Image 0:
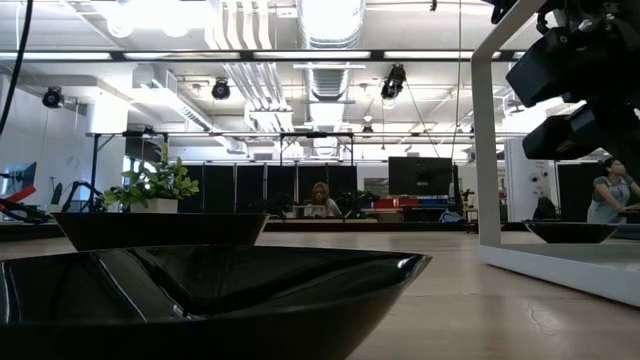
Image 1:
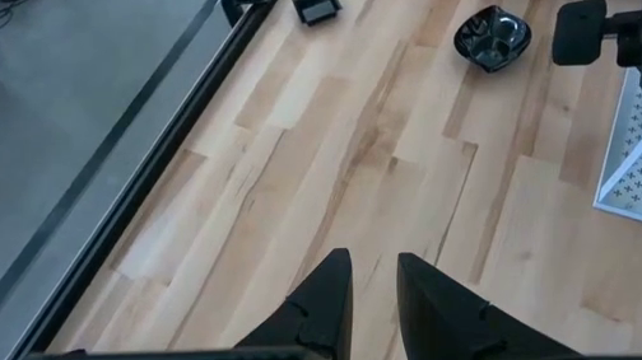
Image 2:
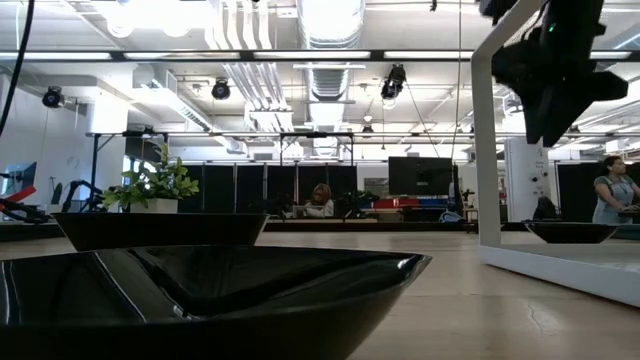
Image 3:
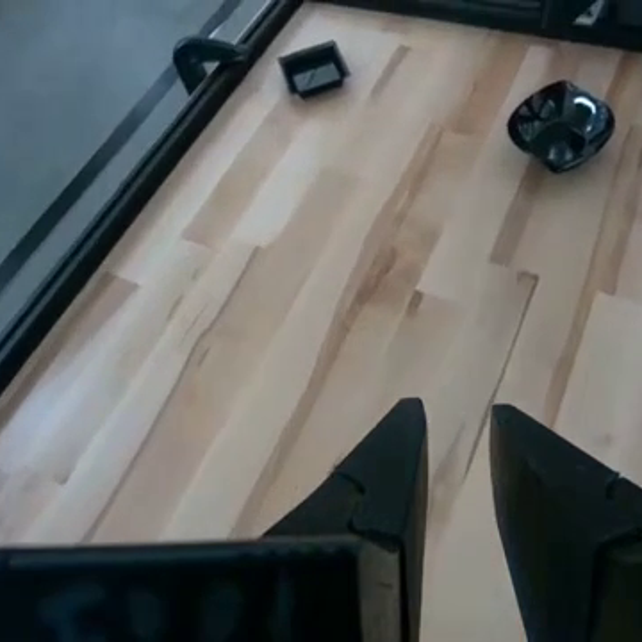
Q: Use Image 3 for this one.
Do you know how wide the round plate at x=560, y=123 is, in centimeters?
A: 7.9 centimetres
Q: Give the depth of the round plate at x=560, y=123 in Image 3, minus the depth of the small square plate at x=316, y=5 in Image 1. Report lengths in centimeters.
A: -11.6 centimetres
